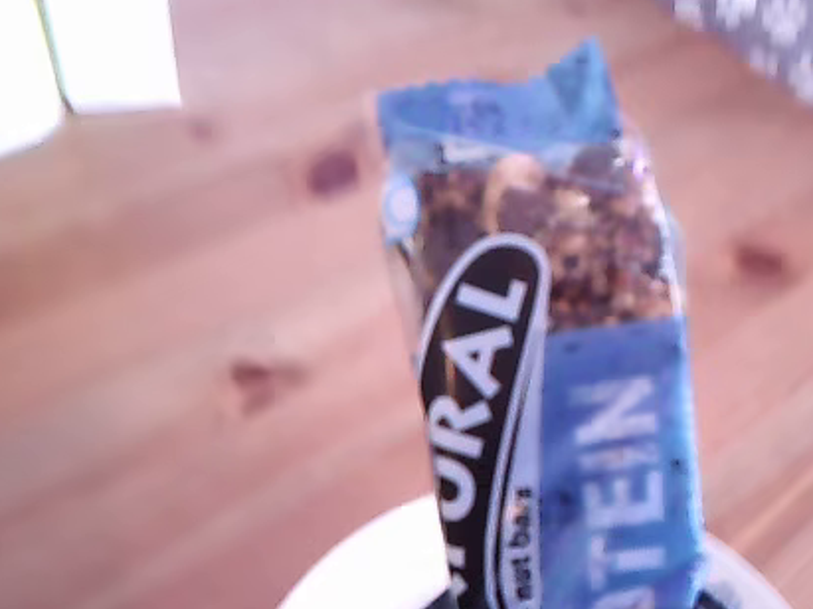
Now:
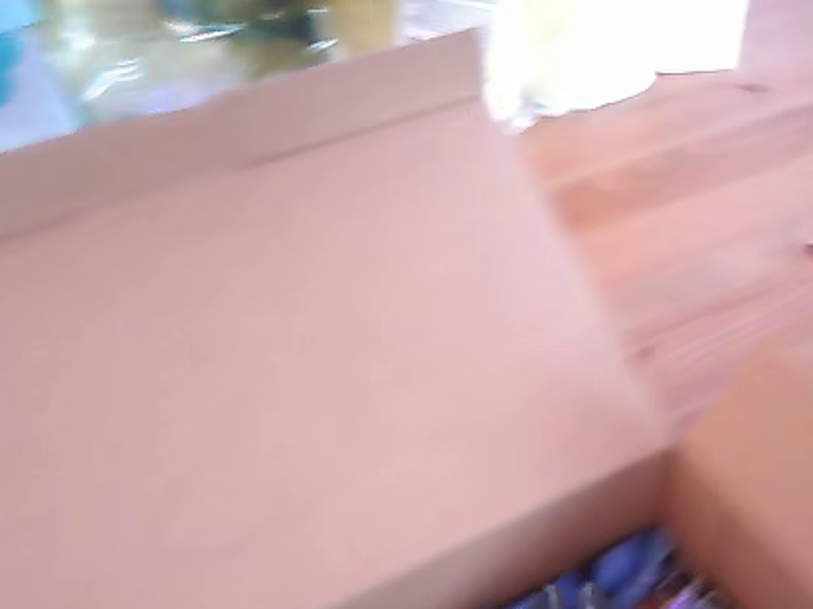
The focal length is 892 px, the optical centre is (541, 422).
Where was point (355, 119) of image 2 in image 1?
out of view
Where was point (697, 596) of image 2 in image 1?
out of view
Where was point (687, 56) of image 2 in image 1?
[108, 85]
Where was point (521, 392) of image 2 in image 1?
out of view
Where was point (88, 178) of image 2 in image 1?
out of view
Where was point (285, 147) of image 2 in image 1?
out of view
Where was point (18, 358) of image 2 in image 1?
out of view
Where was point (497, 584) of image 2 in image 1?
out of view
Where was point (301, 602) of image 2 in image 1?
out of view
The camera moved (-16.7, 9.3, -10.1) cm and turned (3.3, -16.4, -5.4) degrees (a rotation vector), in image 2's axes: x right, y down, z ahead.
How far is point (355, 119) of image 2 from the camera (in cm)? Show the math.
In image 1: out of view, so can't triangulate
Estimated depth ≈ 29.3 cm
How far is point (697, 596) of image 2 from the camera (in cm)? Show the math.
In image 1: out of view, so can't triangulate
Estimated depth ≈ 31.4 cm
